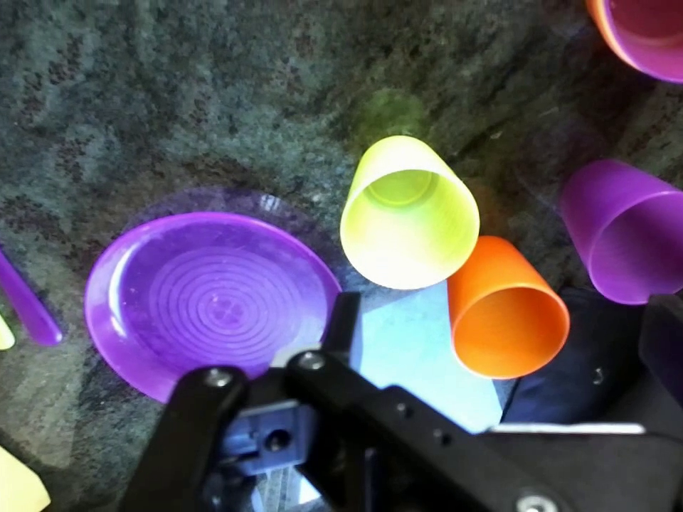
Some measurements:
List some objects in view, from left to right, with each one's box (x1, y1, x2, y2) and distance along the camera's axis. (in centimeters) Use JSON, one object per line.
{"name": "purple plastic cup", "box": [85, 213, 340, 402], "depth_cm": 38.8}
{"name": "yellow plastic cup", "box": [340, 136, 480, 289], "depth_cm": 36.1}
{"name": "orange plastic cup", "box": [448, 236, 570, 379], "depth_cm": 37.7}

